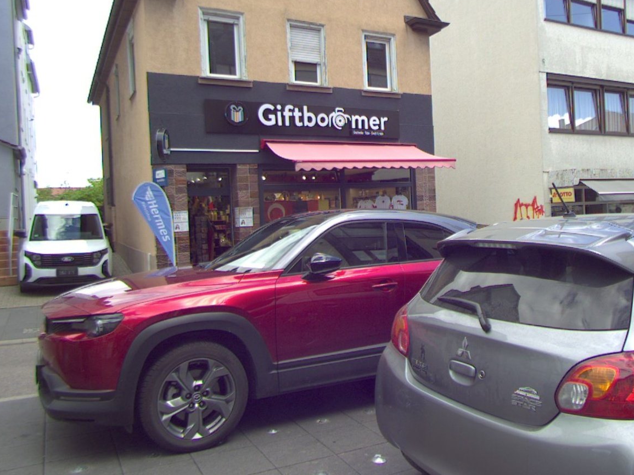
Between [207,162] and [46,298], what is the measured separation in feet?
13.5

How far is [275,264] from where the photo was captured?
3.97 meters

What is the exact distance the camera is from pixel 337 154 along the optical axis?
467 inches

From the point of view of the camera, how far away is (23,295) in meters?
11.3

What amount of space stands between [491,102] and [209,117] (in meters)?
10.6

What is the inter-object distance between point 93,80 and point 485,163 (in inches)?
557

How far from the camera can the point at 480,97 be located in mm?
18617

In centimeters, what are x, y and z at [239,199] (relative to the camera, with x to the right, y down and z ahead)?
(-170, -82, 1223)

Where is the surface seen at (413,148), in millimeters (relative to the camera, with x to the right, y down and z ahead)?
(2423, -2149, 13328)

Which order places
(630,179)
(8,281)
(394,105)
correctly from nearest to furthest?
(8,281)
(394,105)
(630,179)

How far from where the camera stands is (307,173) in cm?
1606

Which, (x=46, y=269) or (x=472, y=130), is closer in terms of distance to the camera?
(x=46, y=269)

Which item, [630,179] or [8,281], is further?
[630,179]

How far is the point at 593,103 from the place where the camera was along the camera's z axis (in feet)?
58.7

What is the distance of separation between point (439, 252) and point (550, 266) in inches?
30.4

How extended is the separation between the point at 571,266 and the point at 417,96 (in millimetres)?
12920

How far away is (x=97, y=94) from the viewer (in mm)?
21344

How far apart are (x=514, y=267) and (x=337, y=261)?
6.28ft

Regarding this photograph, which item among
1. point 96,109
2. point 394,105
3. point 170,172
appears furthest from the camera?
point 96,109

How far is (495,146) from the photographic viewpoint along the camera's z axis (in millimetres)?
18049

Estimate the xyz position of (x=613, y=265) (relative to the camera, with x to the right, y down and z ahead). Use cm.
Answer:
(113, 11, 197)

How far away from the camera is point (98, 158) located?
72.8ft

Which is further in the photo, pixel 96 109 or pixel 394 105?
pixel 96 109
